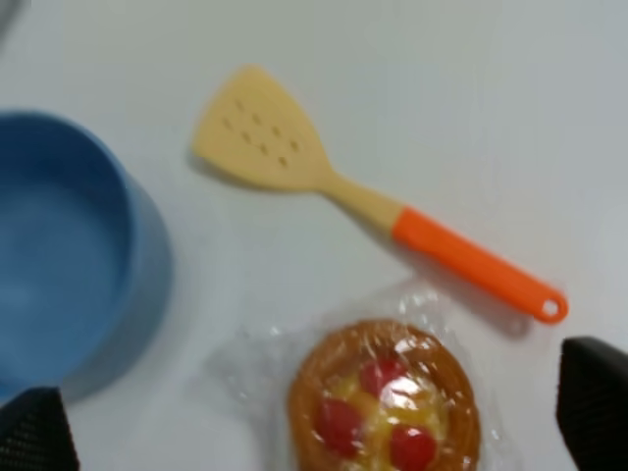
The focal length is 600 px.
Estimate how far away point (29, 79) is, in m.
0.320
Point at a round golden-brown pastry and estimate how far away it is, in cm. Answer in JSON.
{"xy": [380, 396], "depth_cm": 22.7}
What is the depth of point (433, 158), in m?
0.269
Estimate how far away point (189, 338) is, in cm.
26.3
